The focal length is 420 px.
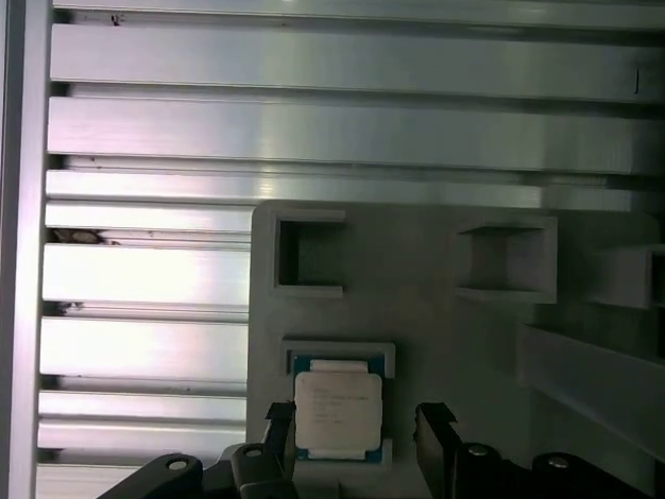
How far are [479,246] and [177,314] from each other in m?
0.164

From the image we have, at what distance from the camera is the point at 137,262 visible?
22.5cm

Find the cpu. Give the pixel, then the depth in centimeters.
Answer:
[335, 414], 20.2 centimeters

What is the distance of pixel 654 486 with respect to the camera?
21.8 cm

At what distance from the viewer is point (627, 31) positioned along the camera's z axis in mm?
230

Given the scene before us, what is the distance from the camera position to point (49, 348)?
0.731ft

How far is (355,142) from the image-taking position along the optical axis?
0.227 m

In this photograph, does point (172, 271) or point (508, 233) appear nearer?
point (508, 233)

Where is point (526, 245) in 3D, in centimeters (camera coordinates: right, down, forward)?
(9.2, -0.2, 19.9)

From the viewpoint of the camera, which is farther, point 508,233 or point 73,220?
point 73,220

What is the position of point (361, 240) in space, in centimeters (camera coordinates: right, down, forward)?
(1.5, -0.5, 22.0)

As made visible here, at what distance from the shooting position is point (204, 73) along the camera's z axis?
227 mm

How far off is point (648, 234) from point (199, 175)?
24.3cm

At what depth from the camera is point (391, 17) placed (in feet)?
0.751

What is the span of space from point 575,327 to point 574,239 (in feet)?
0.153

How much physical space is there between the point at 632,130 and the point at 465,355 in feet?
0.504

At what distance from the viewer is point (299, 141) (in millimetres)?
227
